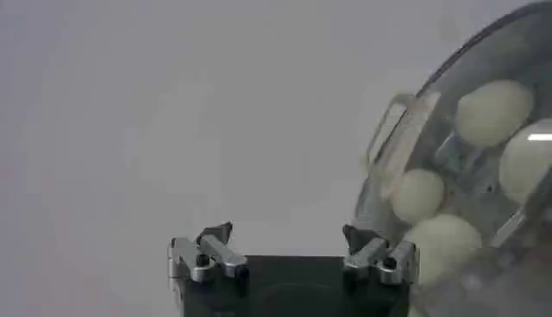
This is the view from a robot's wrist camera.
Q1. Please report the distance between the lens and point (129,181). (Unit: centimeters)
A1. The camera is 59.8 centimeters from point (129,181).

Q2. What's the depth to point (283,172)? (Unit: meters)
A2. Roughly 0.604 meters.

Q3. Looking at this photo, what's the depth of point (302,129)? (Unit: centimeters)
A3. Close to 60.1 centimeters.

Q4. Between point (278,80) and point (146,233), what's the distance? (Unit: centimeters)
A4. approx 42.6 centimeters

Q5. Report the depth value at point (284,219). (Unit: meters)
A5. 0.612 meters, roughly.

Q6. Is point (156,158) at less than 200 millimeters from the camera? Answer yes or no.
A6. no

